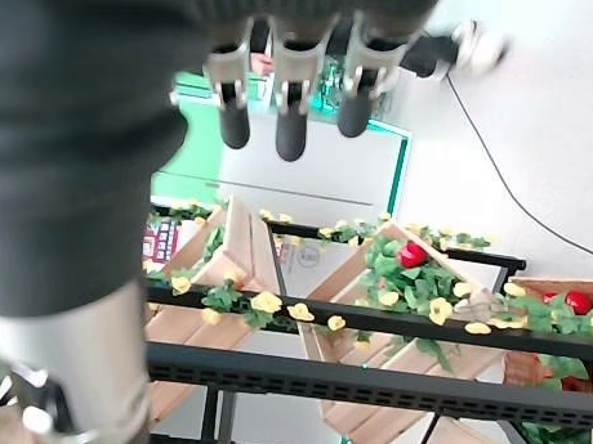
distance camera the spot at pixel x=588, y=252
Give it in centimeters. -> 117.8 cm or so.
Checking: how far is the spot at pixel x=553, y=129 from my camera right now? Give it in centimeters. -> Somewhere near 138.1 cm.
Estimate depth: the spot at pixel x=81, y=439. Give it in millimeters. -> It's 80 mm away.
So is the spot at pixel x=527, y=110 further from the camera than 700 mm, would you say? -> Yes
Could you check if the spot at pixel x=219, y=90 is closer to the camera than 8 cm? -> No
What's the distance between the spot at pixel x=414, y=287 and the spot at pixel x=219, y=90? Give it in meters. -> Just about 0.909 m.
